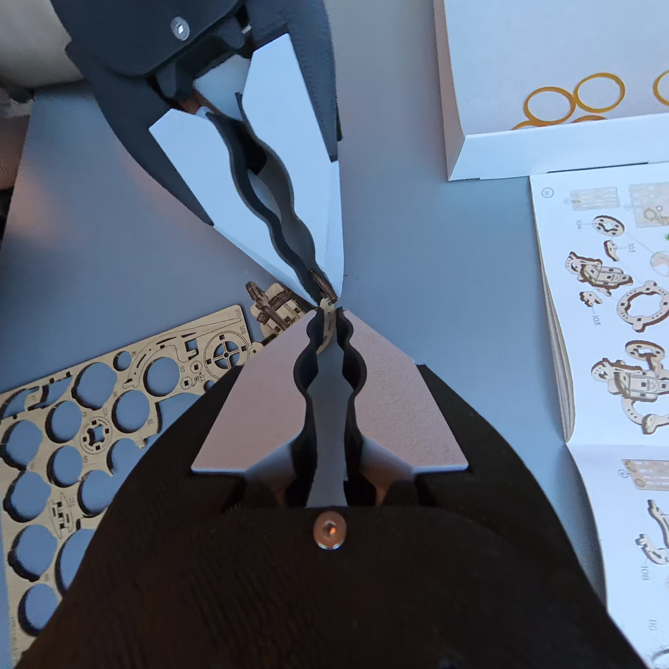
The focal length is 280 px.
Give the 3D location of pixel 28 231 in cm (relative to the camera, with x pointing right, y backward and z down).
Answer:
(-23.1, -21.2, -7.7)

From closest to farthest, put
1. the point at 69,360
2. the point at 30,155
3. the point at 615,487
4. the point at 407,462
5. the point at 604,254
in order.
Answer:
1. the point at 407,462
2. the point at 615,487
3. the point at 604,254
4. the point at 69,360
5. the point at 30,155

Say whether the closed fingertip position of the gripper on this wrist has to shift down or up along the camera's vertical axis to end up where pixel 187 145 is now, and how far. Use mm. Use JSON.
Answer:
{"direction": "up", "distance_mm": 63}

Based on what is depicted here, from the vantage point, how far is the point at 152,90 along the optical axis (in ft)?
0.345

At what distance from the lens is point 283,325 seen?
0.150 metres

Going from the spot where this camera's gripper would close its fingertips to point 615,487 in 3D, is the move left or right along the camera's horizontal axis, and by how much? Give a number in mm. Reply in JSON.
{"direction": "right", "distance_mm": 131}

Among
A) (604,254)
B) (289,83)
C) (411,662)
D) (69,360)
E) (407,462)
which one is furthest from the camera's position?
(69,360)

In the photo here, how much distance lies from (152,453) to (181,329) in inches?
5.08

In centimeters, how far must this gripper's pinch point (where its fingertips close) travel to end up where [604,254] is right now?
15.4

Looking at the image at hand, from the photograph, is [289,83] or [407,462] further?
[289,83]

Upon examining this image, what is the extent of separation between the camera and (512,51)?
0.607 ft

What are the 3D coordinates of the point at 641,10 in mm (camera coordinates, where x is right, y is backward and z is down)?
(194, -178, -205)

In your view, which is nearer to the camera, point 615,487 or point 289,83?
point 289,83

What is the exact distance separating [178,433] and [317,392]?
98 millimetres

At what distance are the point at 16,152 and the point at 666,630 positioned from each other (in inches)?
25.40

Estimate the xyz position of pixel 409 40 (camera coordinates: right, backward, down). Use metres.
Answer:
(0.053, -0.197, -0.207)

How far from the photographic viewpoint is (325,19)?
0.093 m

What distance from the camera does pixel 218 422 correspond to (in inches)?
2.96

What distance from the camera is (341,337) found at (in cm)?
12.6

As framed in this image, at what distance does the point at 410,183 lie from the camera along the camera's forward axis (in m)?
0.179

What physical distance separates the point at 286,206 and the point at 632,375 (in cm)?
21.3

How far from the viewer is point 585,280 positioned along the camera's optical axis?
0.500ft

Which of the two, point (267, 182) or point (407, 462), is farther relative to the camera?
point (267, 182)

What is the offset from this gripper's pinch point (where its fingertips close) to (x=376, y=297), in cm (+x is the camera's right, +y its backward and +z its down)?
(2.7, -1.7, -1.0)

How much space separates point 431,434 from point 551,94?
0.234 metres

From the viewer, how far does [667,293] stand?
0.145 metres

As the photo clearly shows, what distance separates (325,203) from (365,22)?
0.625 ft
